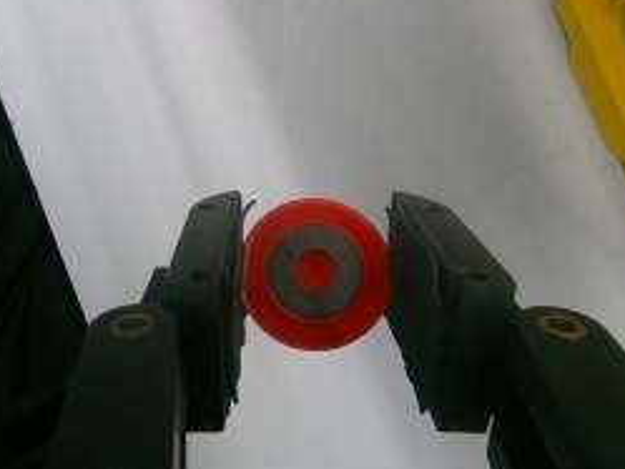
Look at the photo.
Prompt: How much more remote from the camera is the surface at x=598, y=309 than the surface at x=292, y=319?
A) 14.8 inches
B) 7.7 inches
C) 4.0 inches
D) 28.4 inches
Response: B) 7.7 inches

Prompt: How much more remote from the camera is the surface at x=463, y=131 than the surface at x=588, y=334?
A) 8.2 inches
B) 17.0 inches
Response: A) 8.2 inches

Prompt: How much more remote from the camera is the surface at x=608, y=289 than the surface at x=525, y=460?
A) 4.2 inches
B) 8.5 inches
Response: B) 8.5 inches

Prompt: How far is the surface at x=525, y=460 away from the red disc located at x=317, y=272?
A) 0.3 inches
B) 0.8 inches
C) 1.5 inches
D) 0.5 inches
Response: C) 1.5 inches

Prompt: Not the pixel distance, the real one: how far is the surface at x=598, y=309 from the surface at x=463, y=131?
A) 2.6 inches
B) 7.4 inches
C) 12.5 inches
D) 4.4 inches
Response: D) 4.4 inches

Prompt: What's the distance from my viewpoint to the red disc located at x=317, y=272?
A) 2.1 inches
B) 3.4 inches
C) 1.3 inches
D) 5.6 inches
Response: B) 3.4 inches

